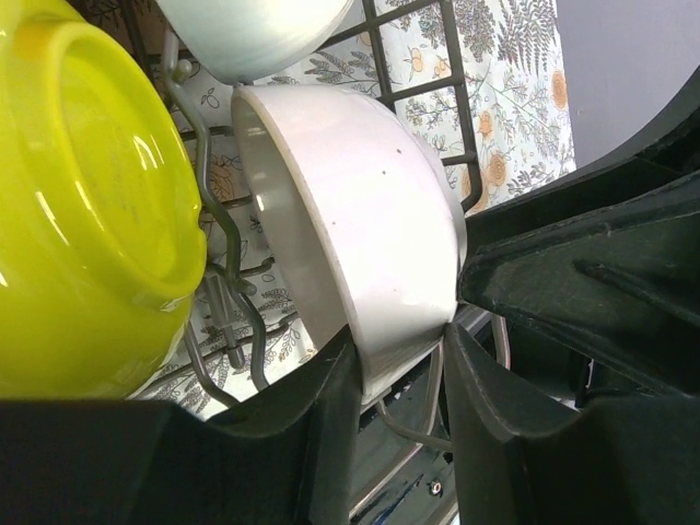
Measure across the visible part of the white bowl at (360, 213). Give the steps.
True size ≈ 8.4 cm
Edge pixels: (304, 85), (421, 357)
Size in pixels = √((421 - 304)² + (357 - 85)²) = 296 px
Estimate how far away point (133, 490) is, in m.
0.030
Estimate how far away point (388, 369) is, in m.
0.136
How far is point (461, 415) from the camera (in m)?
0.099
